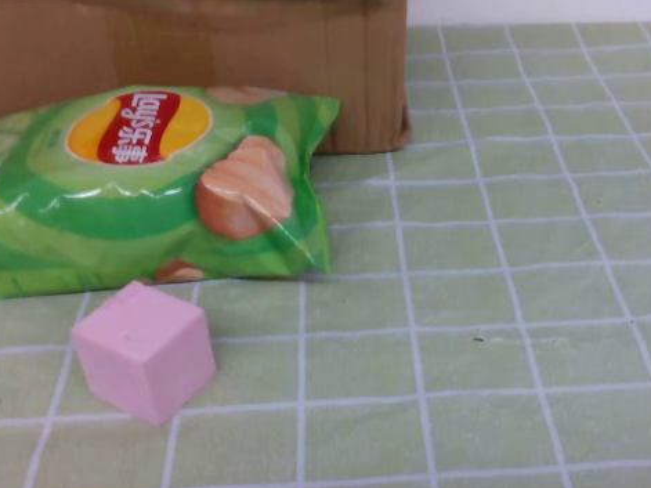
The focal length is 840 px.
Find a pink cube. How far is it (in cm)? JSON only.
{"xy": [145, 353], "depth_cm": 31.2}
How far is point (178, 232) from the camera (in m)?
0.366
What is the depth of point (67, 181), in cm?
35.9
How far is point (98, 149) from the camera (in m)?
0.371
